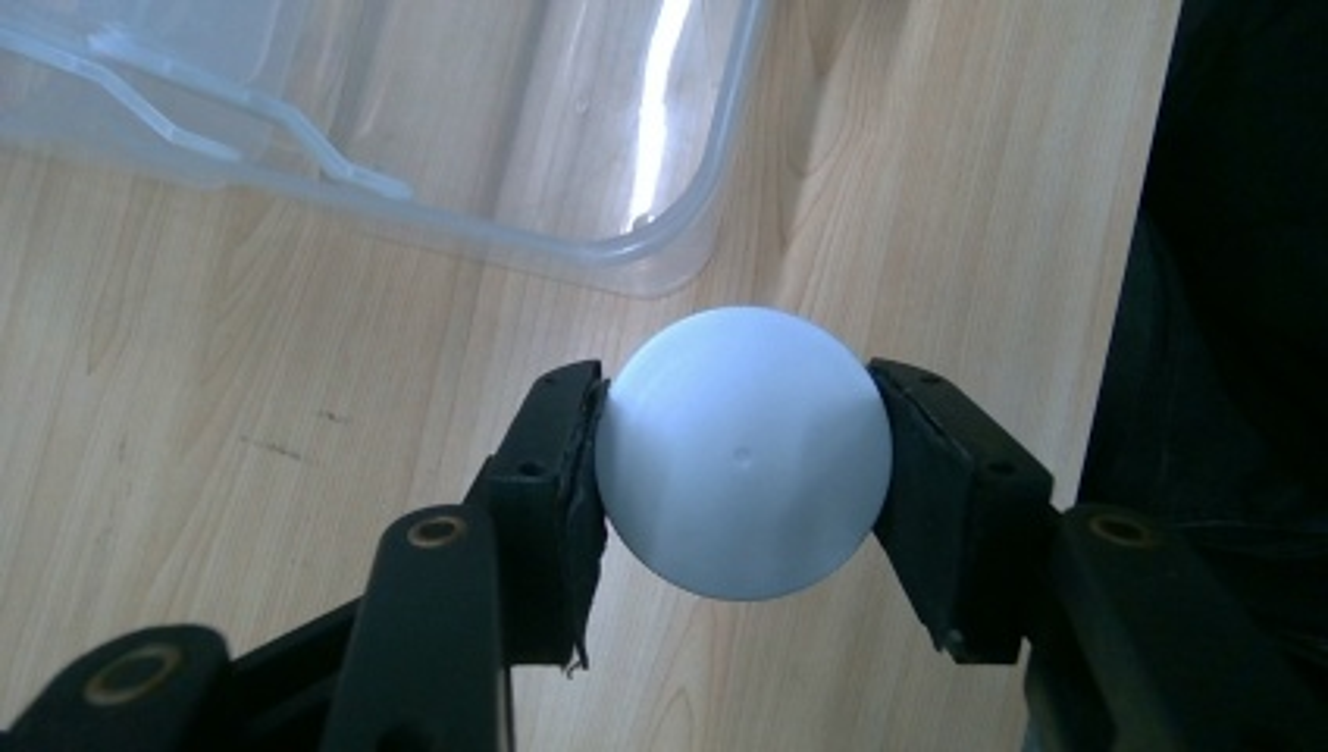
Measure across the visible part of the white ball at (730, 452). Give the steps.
Actual size ~ 3.8 cm
Opposite edges: (596, 452), (891, 452)
Size in the image = 891 - 596 = 295 px
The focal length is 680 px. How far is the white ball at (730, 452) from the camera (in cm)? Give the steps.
Depth = focal length * actual size / size in the image = 680 * 3.8 / 295 = 8.8 cm
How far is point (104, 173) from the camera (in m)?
0.304
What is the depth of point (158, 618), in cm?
29.1
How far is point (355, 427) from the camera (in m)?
0.285
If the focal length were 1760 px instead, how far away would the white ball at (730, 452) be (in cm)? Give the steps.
Depth = focal length * actual size / size in the image = 1760 * 3.8 / 295 = 22.7 cm
